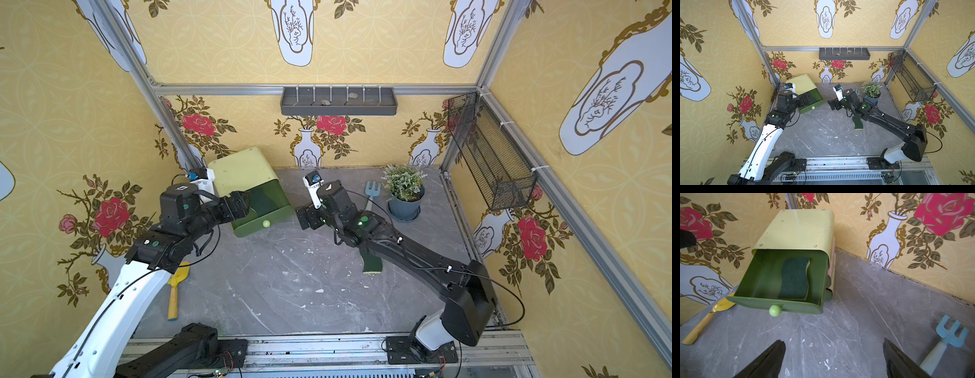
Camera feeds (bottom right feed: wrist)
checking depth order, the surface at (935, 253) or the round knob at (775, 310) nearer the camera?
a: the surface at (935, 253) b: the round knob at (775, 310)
b
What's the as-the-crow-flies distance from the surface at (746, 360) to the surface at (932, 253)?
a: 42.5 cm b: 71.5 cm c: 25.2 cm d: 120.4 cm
b
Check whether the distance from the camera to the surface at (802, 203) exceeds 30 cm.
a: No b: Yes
b
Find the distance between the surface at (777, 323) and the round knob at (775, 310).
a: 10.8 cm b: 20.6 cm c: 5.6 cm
b
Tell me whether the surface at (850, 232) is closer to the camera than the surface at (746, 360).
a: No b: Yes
a
